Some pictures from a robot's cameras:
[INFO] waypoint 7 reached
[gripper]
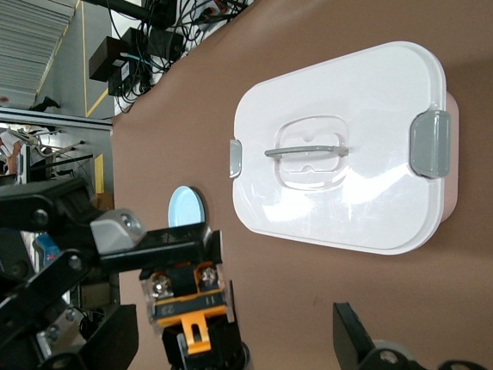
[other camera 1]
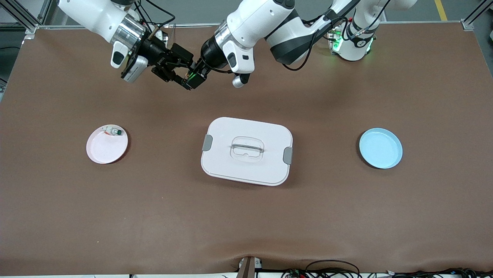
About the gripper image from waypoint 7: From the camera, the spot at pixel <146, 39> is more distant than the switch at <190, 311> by 1038 mm.
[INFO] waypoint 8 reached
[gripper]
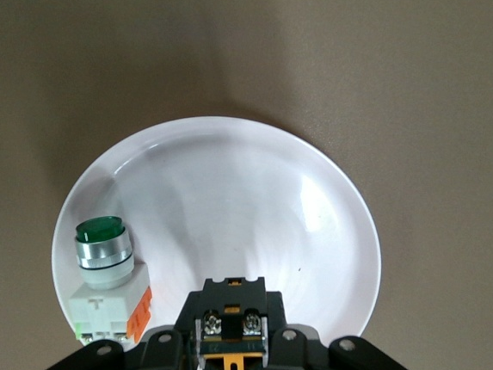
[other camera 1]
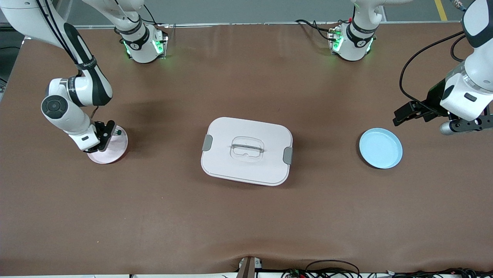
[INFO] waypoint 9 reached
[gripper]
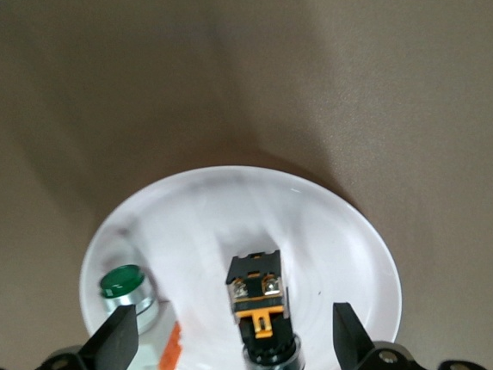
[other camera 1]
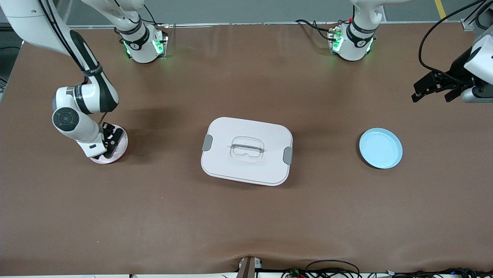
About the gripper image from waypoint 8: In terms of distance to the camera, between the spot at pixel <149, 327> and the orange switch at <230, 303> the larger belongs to the spot at pixel <149, 327>.
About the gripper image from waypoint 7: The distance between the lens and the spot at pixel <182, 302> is 108 mm.
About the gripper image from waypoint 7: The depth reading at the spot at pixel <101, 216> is 116 mm.
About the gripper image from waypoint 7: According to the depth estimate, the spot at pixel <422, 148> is 329 mm from the camera.
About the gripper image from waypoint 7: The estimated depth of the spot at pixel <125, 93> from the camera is 1316 mm.
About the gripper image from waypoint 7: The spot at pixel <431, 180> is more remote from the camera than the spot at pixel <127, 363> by 187 mm.
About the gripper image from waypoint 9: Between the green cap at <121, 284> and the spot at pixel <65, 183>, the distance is 65 mm.
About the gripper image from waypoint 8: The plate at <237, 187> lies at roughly 189 mm from the camera.
